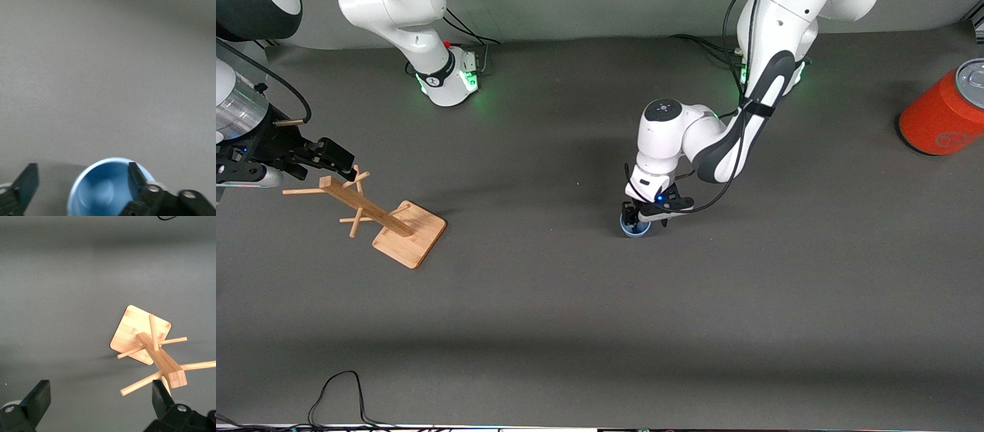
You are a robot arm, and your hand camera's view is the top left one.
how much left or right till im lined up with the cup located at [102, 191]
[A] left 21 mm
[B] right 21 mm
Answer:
B
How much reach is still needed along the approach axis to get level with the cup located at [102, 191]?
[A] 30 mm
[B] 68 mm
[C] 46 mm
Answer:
B
